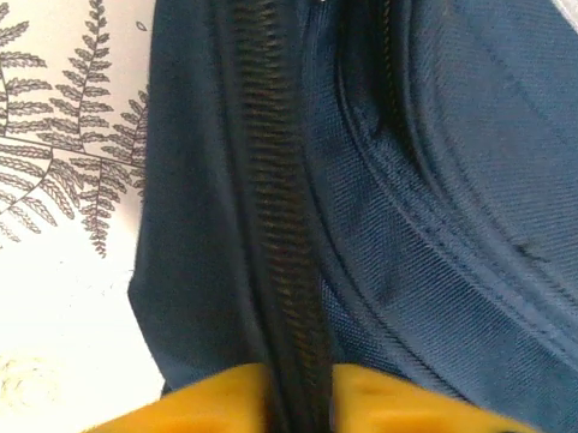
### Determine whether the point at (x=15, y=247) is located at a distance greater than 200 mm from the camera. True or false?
false

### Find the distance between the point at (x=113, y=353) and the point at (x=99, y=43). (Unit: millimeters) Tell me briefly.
I get 92 mm.

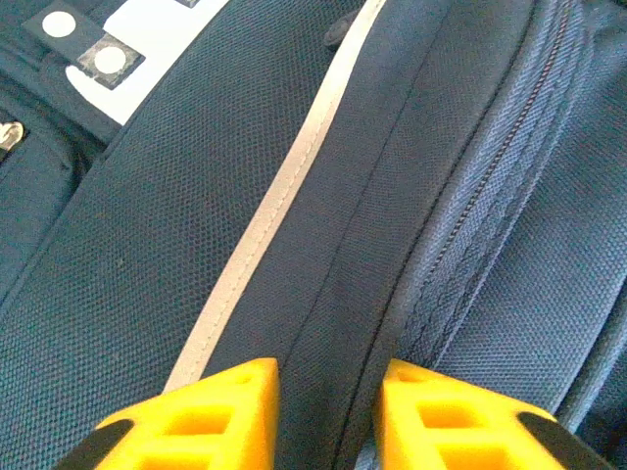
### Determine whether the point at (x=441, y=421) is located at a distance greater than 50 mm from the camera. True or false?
true

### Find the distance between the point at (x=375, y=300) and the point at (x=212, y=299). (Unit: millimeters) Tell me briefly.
I get 64 mm.

